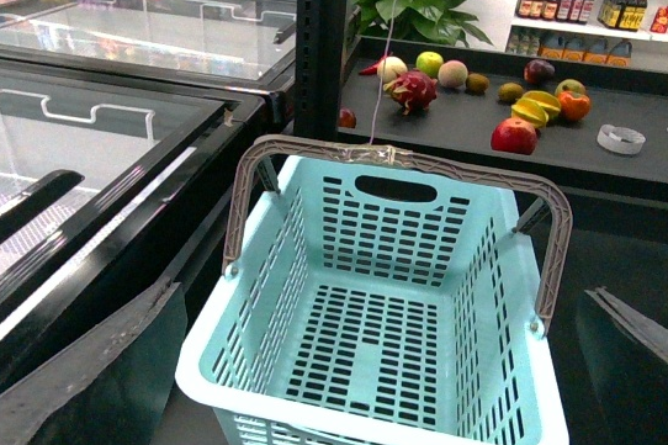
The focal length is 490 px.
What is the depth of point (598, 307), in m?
0.094
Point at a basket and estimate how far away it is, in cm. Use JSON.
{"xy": [496, 312], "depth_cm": 50.5}
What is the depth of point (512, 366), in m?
0.426
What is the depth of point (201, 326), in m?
0.401
